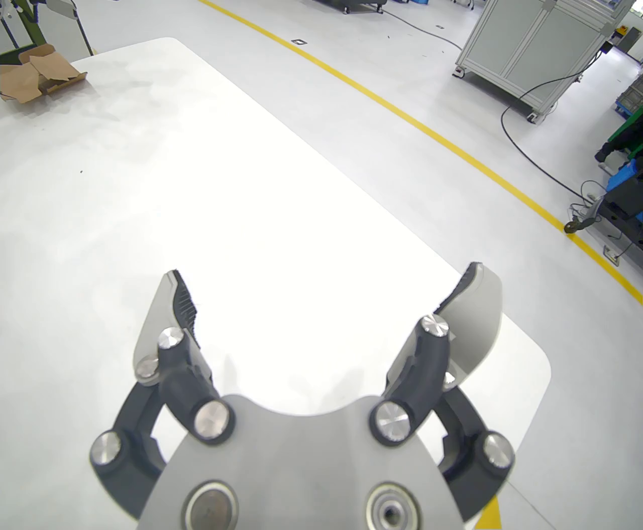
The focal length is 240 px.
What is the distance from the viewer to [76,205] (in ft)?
0.99

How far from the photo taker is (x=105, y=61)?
1.524 feet

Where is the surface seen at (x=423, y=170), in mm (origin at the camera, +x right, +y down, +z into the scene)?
(665, -516, 1433)

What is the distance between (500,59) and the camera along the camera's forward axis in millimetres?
1962

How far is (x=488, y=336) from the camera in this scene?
74 millimetres

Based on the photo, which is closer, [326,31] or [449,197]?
[449,197]

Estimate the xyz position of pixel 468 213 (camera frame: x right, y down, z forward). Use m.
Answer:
(0.872, -0.235, 1.311)

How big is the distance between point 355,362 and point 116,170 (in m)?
0.42

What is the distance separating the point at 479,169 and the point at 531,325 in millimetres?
1041

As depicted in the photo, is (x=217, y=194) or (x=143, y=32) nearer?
(x=217, y=194)

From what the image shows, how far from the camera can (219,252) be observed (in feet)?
0.97

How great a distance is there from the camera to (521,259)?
1.20 m

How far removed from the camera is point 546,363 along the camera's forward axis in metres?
0.28

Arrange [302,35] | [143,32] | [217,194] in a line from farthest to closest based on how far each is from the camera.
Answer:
[302,35] > [143,32] > [217,194]

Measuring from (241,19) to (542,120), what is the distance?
3.12 meters

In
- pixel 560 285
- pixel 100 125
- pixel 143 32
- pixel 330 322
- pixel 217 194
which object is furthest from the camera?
pixel 143 32

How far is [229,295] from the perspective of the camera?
0.895ft

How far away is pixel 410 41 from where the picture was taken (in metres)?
2.53

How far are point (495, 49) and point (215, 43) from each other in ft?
8.04

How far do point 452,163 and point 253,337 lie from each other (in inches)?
68.62

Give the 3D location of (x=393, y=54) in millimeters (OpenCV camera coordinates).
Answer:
(800, -2020, 2281)

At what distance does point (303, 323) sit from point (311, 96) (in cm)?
184.4

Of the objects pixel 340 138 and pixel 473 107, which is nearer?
pixel 340 138
